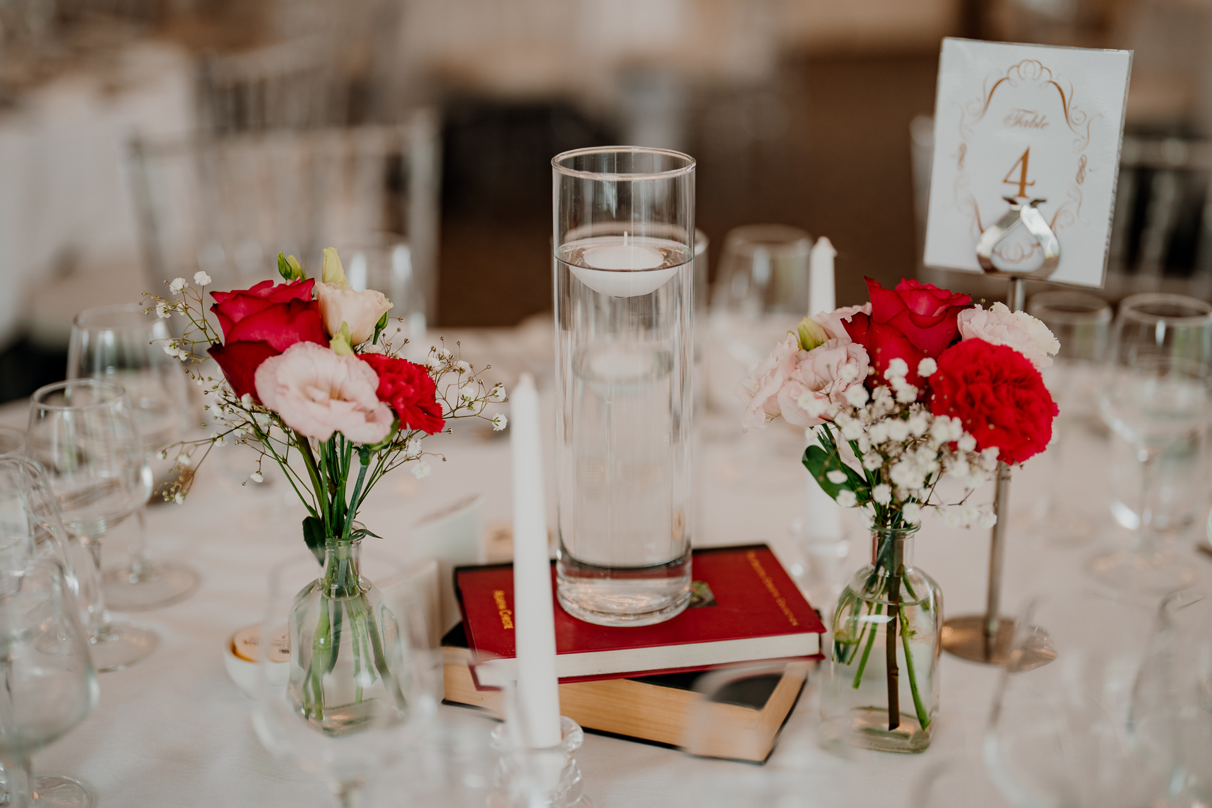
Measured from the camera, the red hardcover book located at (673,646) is 99.0 cm away.
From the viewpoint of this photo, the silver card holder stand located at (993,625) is 112.2 cm away.
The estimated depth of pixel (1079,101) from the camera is 105.2 cm.
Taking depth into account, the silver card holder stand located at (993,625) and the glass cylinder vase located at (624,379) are 32.1 cm apart.
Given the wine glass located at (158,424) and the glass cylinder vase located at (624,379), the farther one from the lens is the wine glass.
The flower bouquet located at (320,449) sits 92.7 cm from the camera.
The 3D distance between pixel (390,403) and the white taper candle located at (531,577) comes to 12.1 cm.
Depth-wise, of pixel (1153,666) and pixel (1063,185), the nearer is pixel (1153,666).
